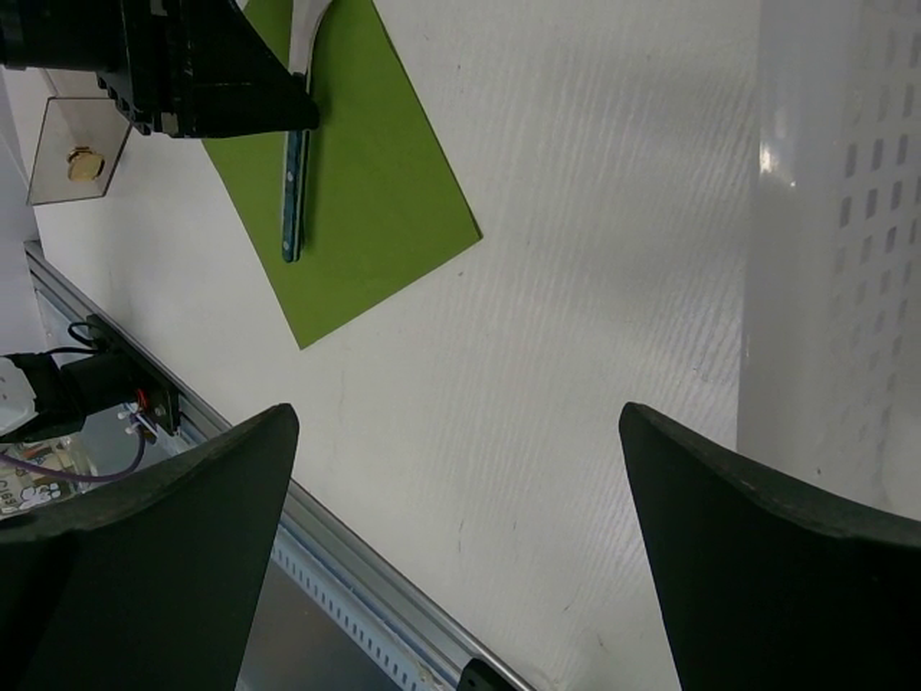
In the photo, the green paper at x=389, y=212 is found to the left of the gripper.
In the gripper's forward direction, the gap from the tips to the green paper measures 186 mm.
